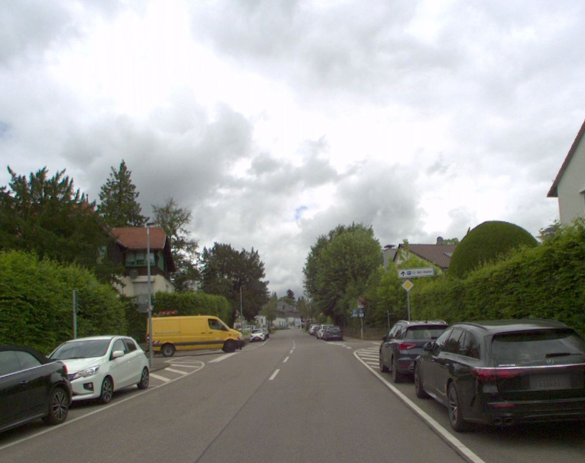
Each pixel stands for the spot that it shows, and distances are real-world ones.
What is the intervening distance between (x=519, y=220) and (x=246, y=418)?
46.4 feet

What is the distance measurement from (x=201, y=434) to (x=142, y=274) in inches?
1711

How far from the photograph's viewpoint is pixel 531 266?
11.4 m

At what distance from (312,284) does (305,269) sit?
3682mm

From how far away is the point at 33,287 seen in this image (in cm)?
1517

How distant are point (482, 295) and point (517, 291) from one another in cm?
279

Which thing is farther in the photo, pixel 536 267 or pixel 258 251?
pixel 258 251

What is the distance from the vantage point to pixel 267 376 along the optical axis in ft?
45.8

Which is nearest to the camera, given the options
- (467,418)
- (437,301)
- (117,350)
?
(467,418)

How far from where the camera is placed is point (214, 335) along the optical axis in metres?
29.3

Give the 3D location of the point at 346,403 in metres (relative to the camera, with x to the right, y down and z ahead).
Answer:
(1.02, 3.20, 8.90)

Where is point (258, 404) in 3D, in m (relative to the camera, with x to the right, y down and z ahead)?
(-0.65, 3.25, 9.02)

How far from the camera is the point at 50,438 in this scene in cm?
689

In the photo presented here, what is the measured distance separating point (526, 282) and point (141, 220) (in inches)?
2243

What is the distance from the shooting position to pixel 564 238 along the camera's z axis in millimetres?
9960

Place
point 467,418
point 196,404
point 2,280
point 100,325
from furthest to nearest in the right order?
point 100,325, point 2,280, point 196,404, point 467,418

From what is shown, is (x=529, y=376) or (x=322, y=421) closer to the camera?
(x=529, y=376)

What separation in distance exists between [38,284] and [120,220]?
4387cm

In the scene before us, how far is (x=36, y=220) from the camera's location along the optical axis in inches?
1271

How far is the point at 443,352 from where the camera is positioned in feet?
25.0

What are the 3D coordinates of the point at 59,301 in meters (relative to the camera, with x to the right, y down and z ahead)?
(-7.59, 2.30, 16.18)

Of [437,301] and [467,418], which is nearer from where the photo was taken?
[467,418]

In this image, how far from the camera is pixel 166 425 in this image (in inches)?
288
